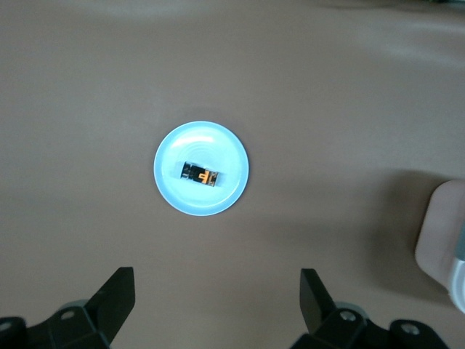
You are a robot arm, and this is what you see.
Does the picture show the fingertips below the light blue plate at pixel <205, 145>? Yes.
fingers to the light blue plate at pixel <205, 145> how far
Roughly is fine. Estimated at 42 cm.
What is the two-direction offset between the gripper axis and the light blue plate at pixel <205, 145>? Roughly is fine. Go 5 cm left and 9 cm up.
